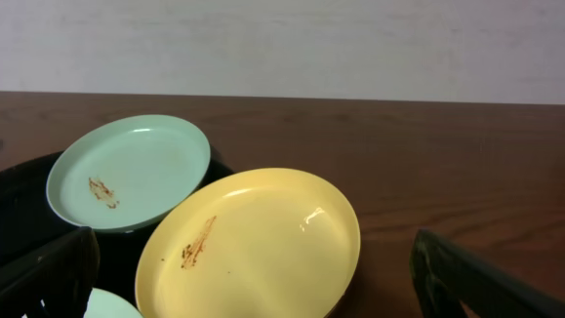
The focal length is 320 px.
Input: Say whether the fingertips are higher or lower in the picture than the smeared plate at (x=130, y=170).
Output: The fingertips are lower in the picture.
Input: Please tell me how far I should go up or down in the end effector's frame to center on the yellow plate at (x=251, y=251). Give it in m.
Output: The gripper's vertical error to the yellow plate at (x=251, y=251), expressed in its own frame, is 0.131 m down.
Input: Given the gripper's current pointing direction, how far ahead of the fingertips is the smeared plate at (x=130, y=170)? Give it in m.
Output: Roughly 0.276 m.
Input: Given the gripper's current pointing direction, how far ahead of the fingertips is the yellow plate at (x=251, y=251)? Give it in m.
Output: Roughly 0.139 m.
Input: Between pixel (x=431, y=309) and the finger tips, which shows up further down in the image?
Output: Pixel (x=431, y=309) is further down in the image.
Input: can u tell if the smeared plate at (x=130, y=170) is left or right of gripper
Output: Hmm, left.
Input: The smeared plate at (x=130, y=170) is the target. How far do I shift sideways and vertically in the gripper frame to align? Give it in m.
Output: It's 0.154 m to the left and 0.129 m down in the gripper's frame.
